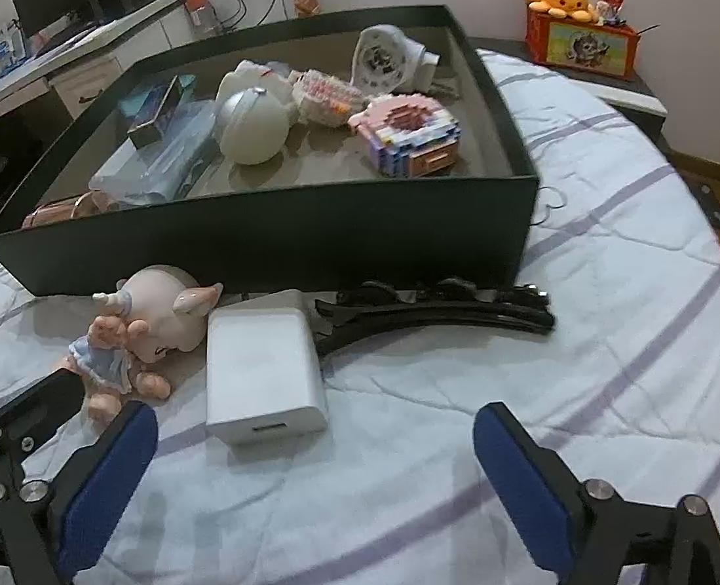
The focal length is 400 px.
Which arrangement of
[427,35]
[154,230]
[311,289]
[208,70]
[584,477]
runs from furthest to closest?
[208,70]
[427,35]
[311,289]
[154,230]
[584,477]

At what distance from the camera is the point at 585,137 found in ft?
0.710

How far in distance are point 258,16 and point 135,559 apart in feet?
5.039

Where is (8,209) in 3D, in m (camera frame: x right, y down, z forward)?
(-0.215, -0.053, 0.176)

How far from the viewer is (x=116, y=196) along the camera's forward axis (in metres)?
0.199

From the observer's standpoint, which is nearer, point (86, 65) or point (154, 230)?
point (154, 230)

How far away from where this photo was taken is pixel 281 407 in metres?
0.123

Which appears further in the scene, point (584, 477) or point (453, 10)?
point (453, 10)

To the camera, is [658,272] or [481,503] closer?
[481,503]

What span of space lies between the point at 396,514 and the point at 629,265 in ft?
0.483

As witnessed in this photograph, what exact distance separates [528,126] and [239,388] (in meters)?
0.224

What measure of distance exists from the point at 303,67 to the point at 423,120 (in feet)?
0.524

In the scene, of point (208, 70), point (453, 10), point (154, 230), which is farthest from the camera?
point (453, 10)

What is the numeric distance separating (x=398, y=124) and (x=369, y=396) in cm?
13.9

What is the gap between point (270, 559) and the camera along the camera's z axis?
0.355 feet

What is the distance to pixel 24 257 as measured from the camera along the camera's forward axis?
0.165 metres

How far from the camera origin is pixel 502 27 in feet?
3.503

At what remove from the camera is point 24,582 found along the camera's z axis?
3.4 cm

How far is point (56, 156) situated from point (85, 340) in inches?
6.78

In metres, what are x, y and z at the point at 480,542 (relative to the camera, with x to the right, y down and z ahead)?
(0.040, 0.077, 0.105)

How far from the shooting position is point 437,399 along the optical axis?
137 mm

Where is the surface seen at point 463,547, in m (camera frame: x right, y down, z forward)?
(0.034, 0.079, 0.105)

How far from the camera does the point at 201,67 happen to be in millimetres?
298
